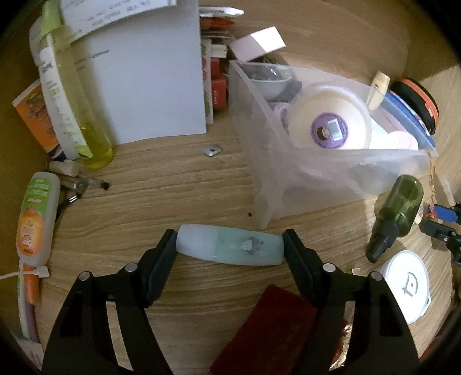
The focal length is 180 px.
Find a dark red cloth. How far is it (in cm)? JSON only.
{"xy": [268, 326], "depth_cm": 8.6}
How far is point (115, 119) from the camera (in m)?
0.166
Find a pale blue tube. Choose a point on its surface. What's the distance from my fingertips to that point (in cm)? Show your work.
Where the fingertips would meet: at (230, 233), depth ≈ 13.1 cm
Pale blue tube: at (229, 249), depth ≈ 10.7 cm
Forward = object depth - fingertip depth = 10.7 - 13.1 = -2.4 cm
Right of the fingertips ≈ 0.0 cm
Down from the fingertips ≈ 0.4 cm
Straight-line distance = sqrt(forward^2 + right^2 + down^2) = sqrt((-2.4)^2 + 0.0^2 + 0.4^2) = 2.4 cm
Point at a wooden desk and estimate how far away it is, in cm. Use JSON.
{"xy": [161, 202], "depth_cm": 14.6}
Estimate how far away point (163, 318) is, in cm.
9.0
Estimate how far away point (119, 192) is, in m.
0.150
